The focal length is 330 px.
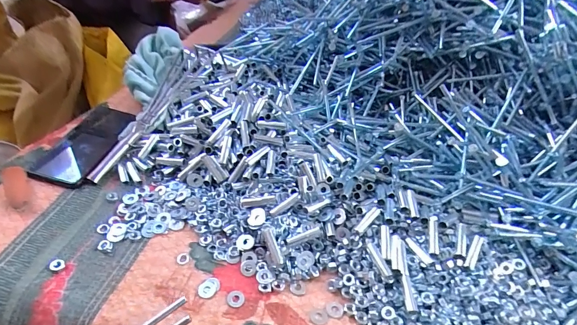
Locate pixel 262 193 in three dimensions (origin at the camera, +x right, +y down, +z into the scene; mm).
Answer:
(-34, 41, 433)

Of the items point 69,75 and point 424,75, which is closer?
point 424,75

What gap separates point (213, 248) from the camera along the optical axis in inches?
15.83

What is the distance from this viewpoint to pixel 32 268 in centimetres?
34.9

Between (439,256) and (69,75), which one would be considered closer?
(439,256)

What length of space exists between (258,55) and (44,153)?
387 mm

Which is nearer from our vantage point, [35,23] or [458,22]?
[458,22]

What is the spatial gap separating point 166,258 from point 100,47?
581 mm

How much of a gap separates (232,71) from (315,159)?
0.805 feet

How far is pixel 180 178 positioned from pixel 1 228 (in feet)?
0.659

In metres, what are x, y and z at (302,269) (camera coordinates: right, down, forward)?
(0.017, 0.126, 0.389)

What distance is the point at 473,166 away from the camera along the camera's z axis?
18.79 inches

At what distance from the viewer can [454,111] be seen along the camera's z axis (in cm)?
53.4

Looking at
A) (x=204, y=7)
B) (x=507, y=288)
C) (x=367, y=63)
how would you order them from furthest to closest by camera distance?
(x=204, y=7), (x=367, y=63), (x=507, y=288)

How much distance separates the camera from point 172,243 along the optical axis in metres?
0.400

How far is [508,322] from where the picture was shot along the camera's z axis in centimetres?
34.2

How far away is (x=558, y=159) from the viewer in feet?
1.417

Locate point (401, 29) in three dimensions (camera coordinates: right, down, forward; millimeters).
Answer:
(194, -227, 564)

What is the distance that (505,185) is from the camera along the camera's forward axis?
45.1 centimetres

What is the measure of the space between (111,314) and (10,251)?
0.139 m

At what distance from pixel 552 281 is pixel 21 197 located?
2.084ft

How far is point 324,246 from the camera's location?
411mm

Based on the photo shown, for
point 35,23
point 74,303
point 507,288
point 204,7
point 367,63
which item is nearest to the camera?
point 74,303
